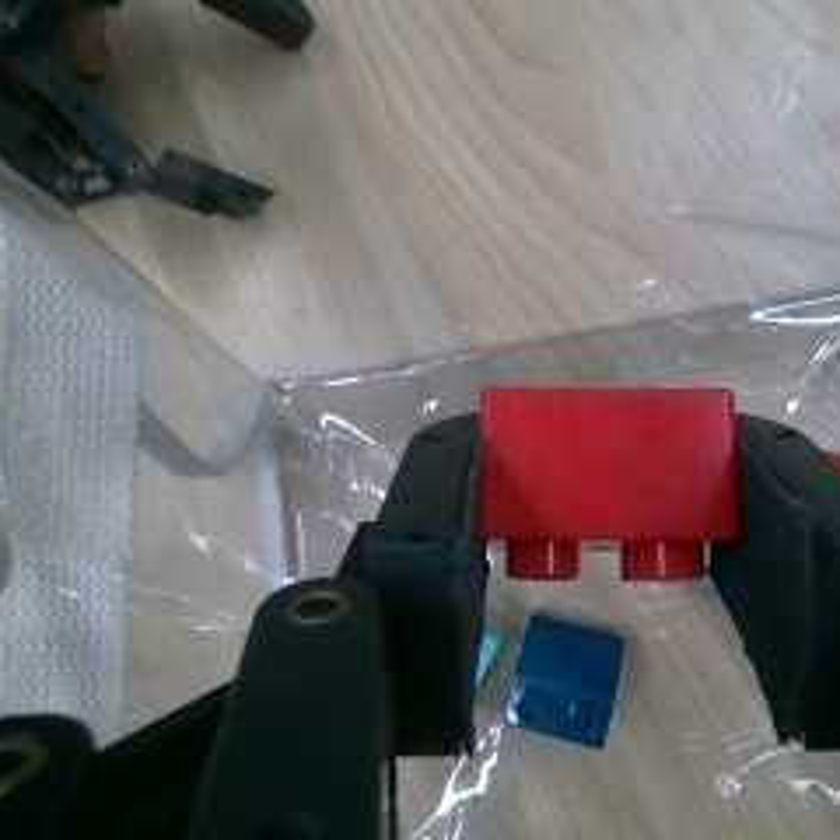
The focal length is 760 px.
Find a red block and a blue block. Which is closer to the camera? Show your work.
Red block: at (603, 467), depth ≈ 9.5 cm
Blue block: at (568, 684), depth ≈ 23.6 cm
Compare the depths: 9.5 < 23.6
Closer to the camera: red block
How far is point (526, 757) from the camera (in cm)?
25.3
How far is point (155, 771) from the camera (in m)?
0.06
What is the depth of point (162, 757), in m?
0.06
